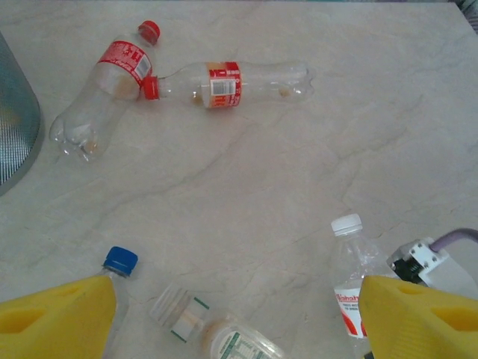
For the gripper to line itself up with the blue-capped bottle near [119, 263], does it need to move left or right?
left

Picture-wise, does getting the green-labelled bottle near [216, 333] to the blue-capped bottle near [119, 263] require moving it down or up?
up

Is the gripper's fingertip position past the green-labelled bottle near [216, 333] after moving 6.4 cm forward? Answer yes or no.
no

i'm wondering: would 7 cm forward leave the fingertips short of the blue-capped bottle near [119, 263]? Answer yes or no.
yes

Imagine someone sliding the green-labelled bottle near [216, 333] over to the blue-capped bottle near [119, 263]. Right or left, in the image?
left

